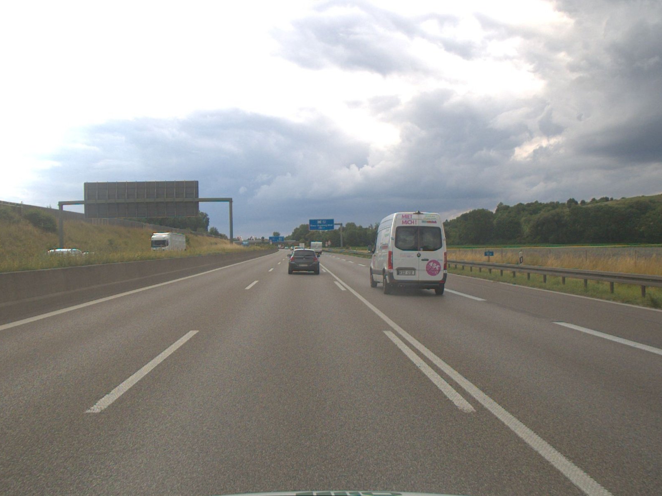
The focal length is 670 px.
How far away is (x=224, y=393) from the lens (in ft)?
22.9

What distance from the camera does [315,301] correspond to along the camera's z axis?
1887cm

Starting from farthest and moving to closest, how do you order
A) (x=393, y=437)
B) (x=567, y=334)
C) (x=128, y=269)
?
(x=128, y=269) → (x=567, y=334) → (x=393, y=437)

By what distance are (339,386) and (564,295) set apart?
15938 millimetres

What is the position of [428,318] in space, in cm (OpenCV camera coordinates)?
(216, 147, 1478)

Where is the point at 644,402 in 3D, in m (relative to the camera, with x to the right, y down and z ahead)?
(3.14, 1.48, 6.79)

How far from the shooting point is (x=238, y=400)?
6.62 m

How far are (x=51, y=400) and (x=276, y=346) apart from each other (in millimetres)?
4189

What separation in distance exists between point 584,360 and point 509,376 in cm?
189

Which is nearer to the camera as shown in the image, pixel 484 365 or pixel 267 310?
pixel 484 365

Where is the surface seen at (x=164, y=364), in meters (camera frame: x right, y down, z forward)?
(-2.15, 1.44, 8.58)

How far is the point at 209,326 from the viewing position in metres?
12.8

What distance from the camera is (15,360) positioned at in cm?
893

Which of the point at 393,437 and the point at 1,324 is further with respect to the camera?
the point at 1,324

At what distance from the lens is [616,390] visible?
7.34 metres

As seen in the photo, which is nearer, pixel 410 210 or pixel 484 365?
pixel 484 365

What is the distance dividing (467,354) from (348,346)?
1.84 metres

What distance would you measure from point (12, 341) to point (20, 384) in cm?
363

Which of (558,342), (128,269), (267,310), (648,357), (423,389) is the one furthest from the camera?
(128,269)

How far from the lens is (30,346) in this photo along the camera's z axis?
10086 mm

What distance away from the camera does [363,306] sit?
17.3 m

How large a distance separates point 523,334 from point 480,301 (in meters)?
7.02

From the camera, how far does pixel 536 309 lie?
1674 centimetres
